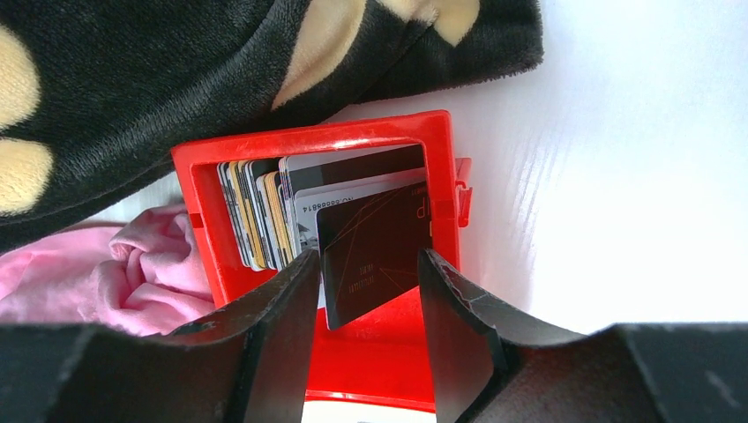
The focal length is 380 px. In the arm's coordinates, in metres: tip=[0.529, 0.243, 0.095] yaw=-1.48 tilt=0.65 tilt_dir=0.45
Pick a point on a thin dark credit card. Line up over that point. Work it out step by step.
Thin dark credit card: at (372, 228)
Spot straight below the gripper: (372, 249)
Offset right in the picture ≈ 0.000 m
Offset up in the picture ≈ 0.008 m
Picture right, in the arm's axes = (cos(yaw), sin(yaw)) = (cos(-1.48), sin(-1.48)) = (0.091, -0.996)
Picture up, in the arm's axes = (-sin(yaw), cos(yaw)) = (0.996, 0.091)
Move = offset right × picture right + offset up × picture up = 0.000 × (0.091, -0.996) + 0.008 × (0.996, 0.091) = (0.008, 0.001) m
Target = tip + move = (0.529, 0.243) + (0.008, 0.001) = (0.537, 0.244) m
Distance to move = √(0.008² + 0.001²) = 0.008 m
Already lined up (within 0.02 m)? 0.008 < 0.02, so yes
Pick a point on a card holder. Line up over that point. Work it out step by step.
Card holder: at (370, 369)
Spot straight below the gripper: (372, 249)
Offset right in the picture ≈ -0.016 m
Offset up in the picture ≈ -0.103 m
Picture right, in the arm's axes = (cos(yaw), sin(yaw)) = (cos(-1.48), sin(-1.48)) = (0.091, -0.996)
Picture up, in the arm's axes = (-sin(yaw), cos(yaw)) = (0.996, 0.091)
Move = offset right × picture right + offset up × picture up = -0.016 × (0.091, -0.996) + (-0.103) × (0.996, 0.091) = (-0.104, 0.007) m
Target = tip + move = (0.529, 0.243) + (-0.104, 0.007) = (0.425, 0.250) m
Distance to move = √((-0.104)² + 0.007²) = 0.104 m
Already lined up (within 0.02 m)? 0.104 ≥ 0.02, so no
